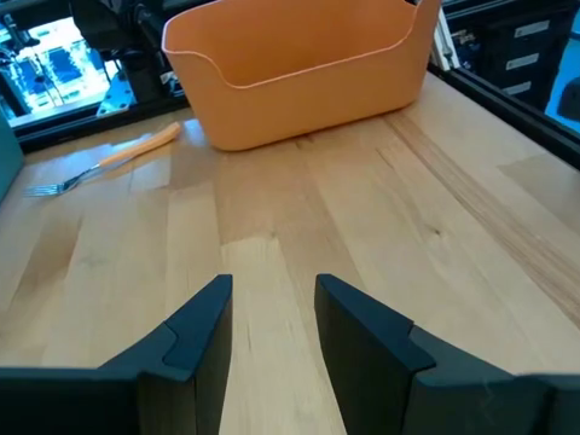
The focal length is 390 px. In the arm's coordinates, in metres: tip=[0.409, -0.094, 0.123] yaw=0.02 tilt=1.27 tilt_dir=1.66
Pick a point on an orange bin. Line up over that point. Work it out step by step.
Orange bin: at (245, 48)
Going straight down, the gripper lands: below the image
Error right in the image ≈ -0.009 m
Error up in the image ≈ 0.442 m
Image right, in the arm's axes = (cos(yaw), sin(yaw)) = (cos(0.02), sin(0.02)) = (1.000, 0.020)
Image up, in the arm's axes = (-sin(yaw), cos(yaw)) = (-0.020, 1.000)
Move = error right × image right + error up × image up = -0.009 × (1.000, 0.020) + 0.442 × (-0.020, 1.000) = (-0.018, 0.442) m
Goal = tip + move = (0.409, -0.094) + (-0.018, 0.442) = (0.391, 0.348) m
Distance to move = √((-0.018)² + 0.442²) = 0.442 m
Lined up to begin with (within 0.02 m)? 0.442 ≥ 0.02, so no
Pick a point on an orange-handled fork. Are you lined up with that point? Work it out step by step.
Orange-handled fork: at (164, 137)
Going straight down, the gripper lands: below the image
Error right in the image ≈ -0.126 m
Error up in the image ≈ 0.371 m
Image right, in the arm's axes = (cos(yaw), sin(yaw)) = (cos(0.02), sin(0.02)) = (1.000, 0.020)
Image up, in the arm's axes = (-sin(yaw), cos(yaw)) = (-0.020, 1.000)
Move = error right × image right + error up × image up = -0.126 × (1.000, 0.020) + 0.371 × (-0.020, 1.000) = (-0.133, 0.368) m
Goal = tip + move = (0.409, -0.094) + (-0.133, 0.368) = (0.276, 0.274) m
Distance to move = √((-0.133)² + 0.368²) = 0.391 m
Lined up (within 0.02 m)? 0.391 ≥ 0.02, so no
